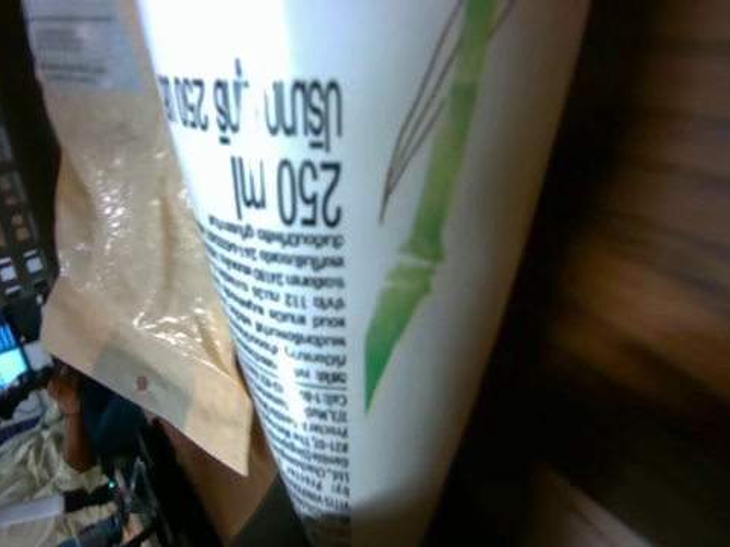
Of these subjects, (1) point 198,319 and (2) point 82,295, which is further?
(2) point 82,295

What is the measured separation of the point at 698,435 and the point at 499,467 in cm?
4.1

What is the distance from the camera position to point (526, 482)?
0.09 meters

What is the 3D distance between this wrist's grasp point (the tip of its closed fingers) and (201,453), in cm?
25.5

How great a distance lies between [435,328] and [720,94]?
0.04 m

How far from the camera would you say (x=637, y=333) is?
0.07 m

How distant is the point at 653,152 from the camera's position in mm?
60

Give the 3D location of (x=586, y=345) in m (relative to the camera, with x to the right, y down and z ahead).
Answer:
(0.034, 0.011, 0.075)

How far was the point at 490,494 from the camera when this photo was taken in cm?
10.3

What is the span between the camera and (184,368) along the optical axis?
0.23 metres

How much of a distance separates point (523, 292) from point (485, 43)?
0.04m

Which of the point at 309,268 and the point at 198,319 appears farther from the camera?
the point at 198,319

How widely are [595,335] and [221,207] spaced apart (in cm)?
5.7

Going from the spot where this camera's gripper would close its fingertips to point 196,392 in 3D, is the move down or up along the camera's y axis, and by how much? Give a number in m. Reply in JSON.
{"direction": "down", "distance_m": 0.021}

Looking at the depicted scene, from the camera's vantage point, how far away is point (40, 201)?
1.342 ft

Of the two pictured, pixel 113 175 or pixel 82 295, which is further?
pixel 82 295

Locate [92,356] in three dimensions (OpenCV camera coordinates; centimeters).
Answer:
(-15.2, 4.6, 27.6)

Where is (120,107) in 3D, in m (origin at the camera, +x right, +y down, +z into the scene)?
(-0.088, -0.060, 0.178)

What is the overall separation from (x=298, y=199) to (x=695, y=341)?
53 millimetres

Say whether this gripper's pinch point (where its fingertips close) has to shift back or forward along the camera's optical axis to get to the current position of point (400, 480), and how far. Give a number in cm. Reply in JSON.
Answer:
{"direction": "back", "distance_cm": 2.6}

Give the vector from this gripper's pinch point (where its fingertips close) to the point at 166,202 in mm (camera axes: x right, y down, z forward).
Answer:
(-76, -61, 93)

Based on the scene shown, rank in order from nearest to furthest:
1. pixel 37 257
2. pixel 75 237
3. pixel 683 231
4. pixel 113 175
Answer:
pixel 683 231, pixel 113 175, pixel 75 237, pixel 37 257

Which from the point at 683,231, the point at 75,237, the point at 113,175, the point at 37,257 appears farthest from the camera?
the point at 37,257

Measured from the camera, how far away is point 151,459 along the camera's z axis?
1.417 ft

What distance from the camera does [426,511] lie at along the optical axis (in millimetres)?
64

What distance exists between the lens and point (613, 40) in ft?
0.20

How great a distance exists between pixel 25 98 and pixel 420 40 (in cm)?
42.3
